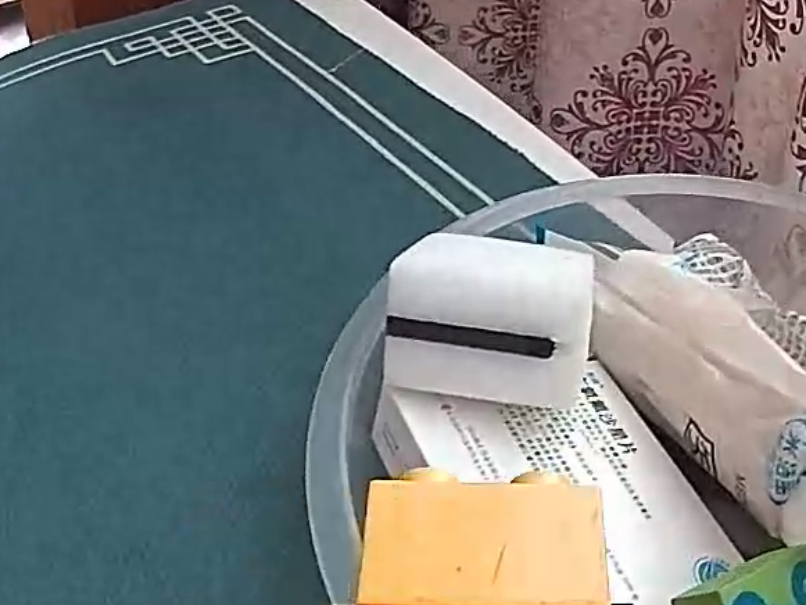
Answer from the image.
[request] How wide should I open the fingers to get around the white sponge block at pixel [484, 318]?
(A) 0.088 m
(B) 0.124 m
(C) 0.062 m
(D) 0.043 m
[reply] D
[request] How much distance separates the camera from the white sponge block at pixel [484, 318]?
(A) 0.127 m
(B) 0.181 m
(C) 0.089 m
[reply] B
